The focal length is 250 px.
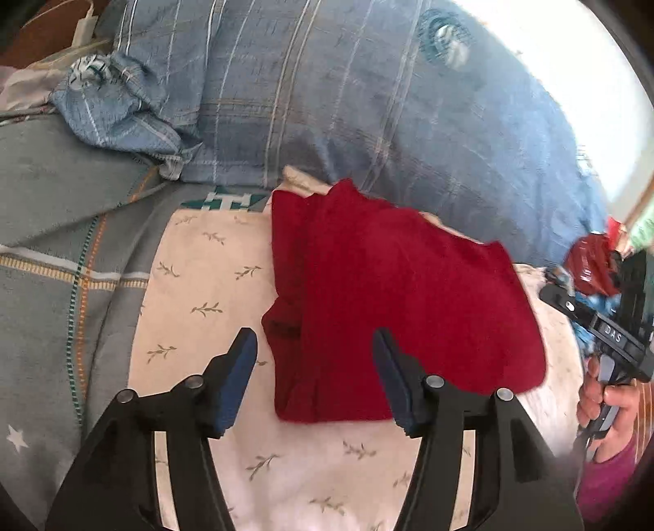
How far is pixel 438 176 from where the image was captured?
34.3 cm

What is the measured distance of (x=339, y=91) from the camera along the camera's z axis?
264 mm

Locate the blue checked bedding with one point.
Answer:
(327, 102)

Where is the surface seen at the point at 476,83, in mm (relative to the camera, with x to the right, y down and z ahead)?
(269, -307, 269)

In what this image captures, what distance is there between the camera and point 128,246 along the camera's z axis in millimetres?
183

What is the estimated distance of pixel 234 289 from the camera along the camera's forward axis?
19.2 centimetres

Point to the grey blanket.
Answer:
[53, 244]

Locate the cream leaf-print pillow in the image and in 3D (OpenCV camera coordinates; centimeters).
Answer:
[196,294], at (-9.1, 2.1, 18.1)

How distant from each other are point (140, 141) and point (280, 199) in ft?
0.552

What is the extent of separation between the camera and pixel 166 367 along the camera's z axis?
5.46 inches

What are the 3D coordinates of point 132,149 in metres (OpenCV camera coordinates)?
(-0.183, -0.120, 0.186)

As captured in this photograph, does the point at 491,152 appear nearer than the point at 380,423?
No

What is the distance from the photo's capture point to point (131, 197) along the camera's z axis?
189 millimetres

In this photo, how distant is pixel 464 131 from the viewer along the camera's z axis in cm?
31.4

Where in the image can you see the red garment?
(392, 310)

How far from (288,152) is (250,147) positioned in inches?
1.93

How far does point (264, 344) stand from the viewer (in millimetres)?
169

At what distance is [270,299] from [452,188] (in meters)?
0.345

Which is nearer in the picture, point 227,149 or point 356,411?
point 356,411

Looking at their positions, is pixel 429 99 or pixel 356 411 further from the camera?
pixel 429 99

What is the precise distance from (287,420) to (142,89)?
0.339 metres
